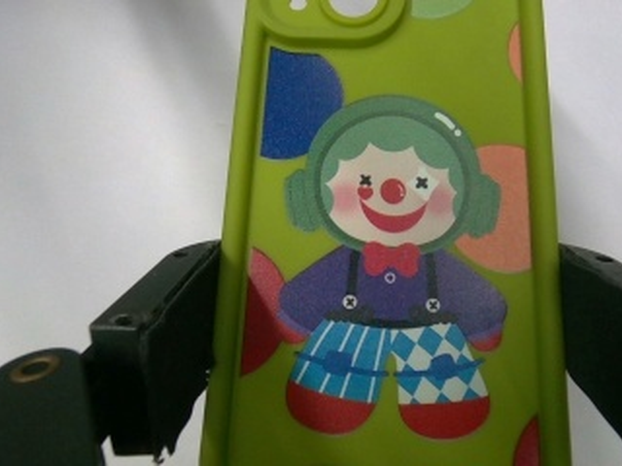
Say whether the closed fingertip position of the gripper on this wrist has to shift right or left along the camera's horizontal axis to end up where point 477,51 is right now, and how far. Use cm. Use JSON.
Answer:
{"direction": "right", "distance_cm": 1.8}

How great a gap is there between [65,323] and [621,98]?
23.3 cm

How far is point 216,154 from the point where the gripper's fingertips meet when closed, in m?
0.092

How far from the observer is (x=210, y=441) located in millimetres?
79

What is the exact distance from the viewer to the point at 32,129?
18.8cm

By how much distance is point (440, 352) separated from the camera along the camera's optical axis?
0.077 metres

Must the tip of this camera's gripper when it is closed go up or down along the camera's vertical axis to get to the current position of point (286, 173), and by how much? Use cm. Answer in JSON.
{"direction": "up", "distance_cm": 1.9}

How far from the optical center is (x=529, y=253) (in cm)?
7.9

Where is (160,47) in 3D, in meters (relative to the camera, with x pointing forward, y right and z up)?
(0.193, -0.067, 0.083)

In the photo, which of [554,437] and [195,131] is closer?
[554,437]

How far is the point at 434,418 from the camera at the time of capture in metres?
0.075

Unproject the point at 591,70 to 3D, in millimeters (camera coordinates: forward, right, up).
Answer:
(167, 117, 68)

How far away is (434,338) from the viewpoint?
0.255 feet

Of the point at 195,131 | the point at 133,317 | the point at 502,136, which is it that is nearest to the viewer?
the point at 133,317

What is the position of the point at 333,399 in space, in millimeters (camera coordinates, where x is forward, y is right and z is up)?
(78, 4, -31)

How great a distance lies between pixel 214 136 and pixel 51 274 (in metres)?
0.081

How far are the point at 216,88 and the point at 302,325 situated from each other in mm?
135

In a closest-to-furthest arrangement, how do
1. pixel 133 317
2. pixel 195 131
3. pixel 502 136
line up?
1. pixel 133 317
2. pixel 502 136
3. pixel 195 131

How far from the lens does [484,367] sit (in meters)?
0.076

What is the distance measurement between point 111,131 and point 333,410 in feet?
0.512

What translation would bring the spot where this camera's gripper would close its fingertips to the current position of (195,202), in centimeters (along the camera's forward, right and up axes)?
(5.7, -6.2, 1.8)

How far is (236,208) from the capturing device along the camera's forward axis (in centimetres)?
8.6

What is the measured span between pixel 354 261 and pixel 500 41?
57mm

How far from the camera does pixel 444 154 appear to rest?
0.084 m

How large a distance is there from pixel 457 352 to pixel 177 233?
0.120 m

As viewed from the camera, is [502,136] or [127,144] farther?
[127,144]

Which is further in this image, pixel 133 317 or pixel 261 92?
pixel 261 92
